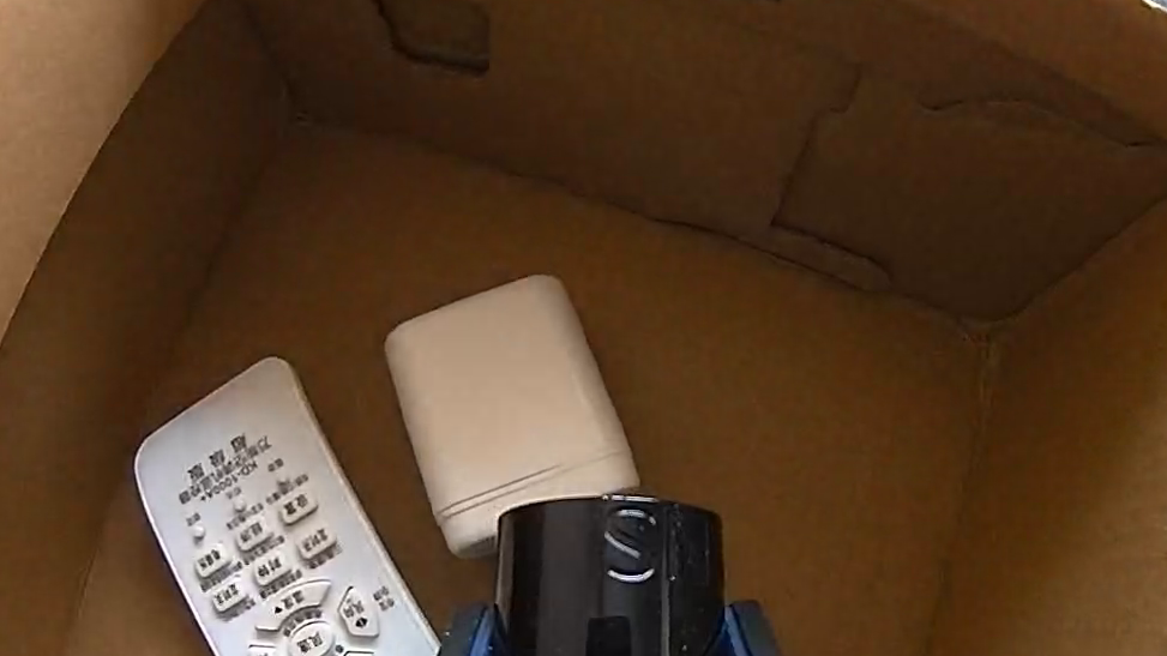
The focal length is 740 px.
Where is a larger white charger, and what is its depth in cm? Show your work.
Pixel: (500, 387)
Edges: (414, 450), (600, 375)
Apparent span = sqrt((600 - 414)^2 + (450 - 375)^2) = 201 px
Real span ≈ 4.1 cm
Depth = focal length * real span / apparent span = 740 * 4.1 / 201 = 15.1 cm
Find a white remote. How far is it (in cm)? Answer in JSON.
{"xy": [307, 615], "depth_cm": 14.2}
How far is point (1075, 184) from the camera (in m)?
0.117
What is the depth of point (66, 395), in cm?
13.4
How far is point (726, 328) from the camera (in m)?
0.179
